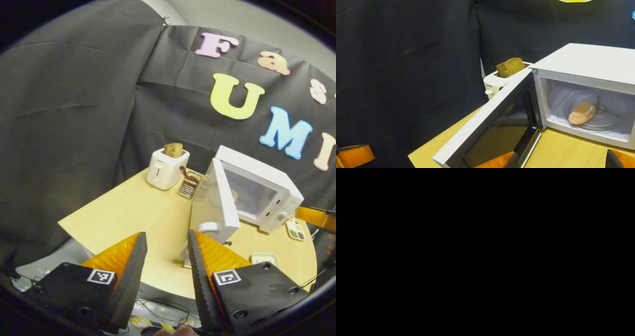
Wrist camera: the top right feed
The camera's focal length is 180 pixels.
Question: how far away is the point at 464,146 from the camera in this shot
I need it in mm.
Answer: 256 millimeters

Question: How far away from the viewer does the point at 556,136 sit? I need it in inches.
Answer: 19 inches

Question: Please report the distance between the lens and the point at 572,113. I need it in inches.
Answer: 18 inches

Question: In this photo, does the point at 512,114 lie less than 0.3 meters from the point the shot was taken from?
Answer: No

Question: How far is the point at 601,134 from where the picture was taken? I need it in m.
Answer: 0.37 meters

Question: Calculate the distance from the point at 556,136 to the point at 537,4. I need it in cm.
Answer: 68 centimeters

